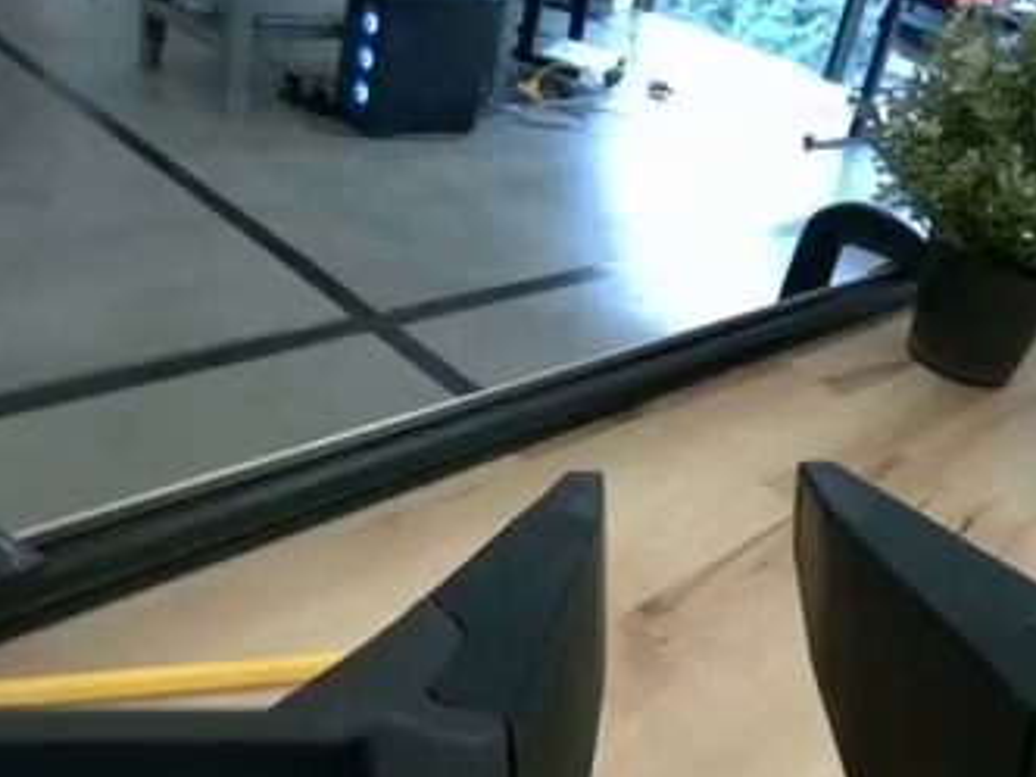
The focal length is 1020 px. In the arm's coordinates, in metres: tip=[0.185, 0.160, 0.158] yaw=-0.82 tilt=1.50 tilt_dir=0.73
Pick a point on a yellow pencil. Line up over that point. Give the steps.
Yellow pencil: at (173, 681)
Spot straight below the gripper: below the image
Gap right in the image ~ -0.096 m
Gap up in the image ~ 0.125 m
Image right, in the arm's axes = (cos(yaw), sin(yaw)) = (cos(-0.82), sin(-0.82)) = (0.682, -0.731)
Image up, in the arm's axes = (-sin(yaw), cos(yaw)) = (0.731, 0.682)
Move = gap right * image right + gap up * image up = -0.096 * (0.682, -0.731) + 0.125 * (0.731, 0.682) = (0.026, 0.155) m
Target = tip + move = (0.185, 0.160) + (0.026, 0.155) = (0.211, 0.315) m
Length of the move = sqrt(0.026**2 + 0.155**2) = 0.157 m
Lined up before moving (within 0.02 m)? 0.157 >= 0.02, so no
